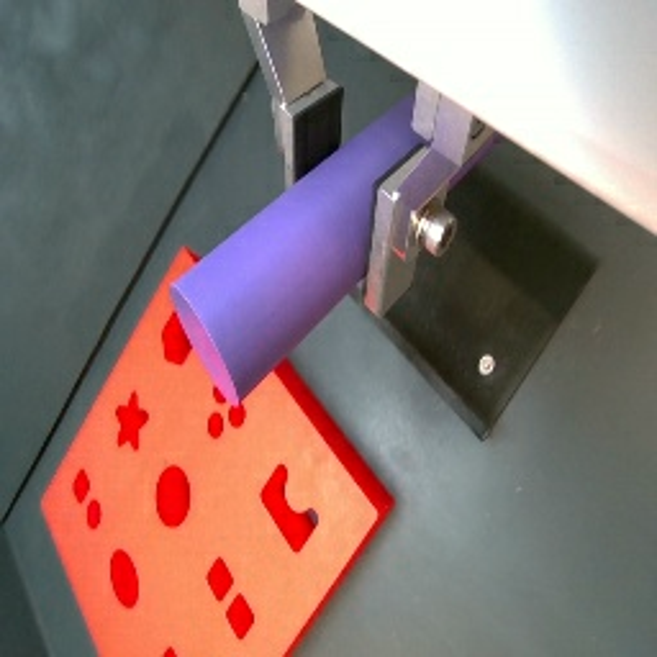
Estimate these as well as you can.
How far do you reckon the spot at (196, 537) is from the spot at (257, 114) (millimeters)? Number only.

293

Judging from the image, how far is the spot at (265, 499) from the spot at (368, 509) (millimeters)? Number only.

78

ok so the spot at (257, 114) and the spot at (196, 537), which one is further away from the camera in this shot

spot at (257, 114)

In this picture, how far from the camera is the spot at (368, 509) (millimeters)? Number only.

256

which of the spot at (85, 319) and the spot at (583, 576) does the camera see from farther away

spot at (85, 319)

Please estimate how far the spot at (583, 576) lies from the spot at (286, 463). Use millimeters. Number only.

197

Depth estimate for the spot at (286, 463), please. Use millimeters. Number only.

281

I'd like the distance from the camera to the spot at (265, 499). Use millimeters. Number only.

290

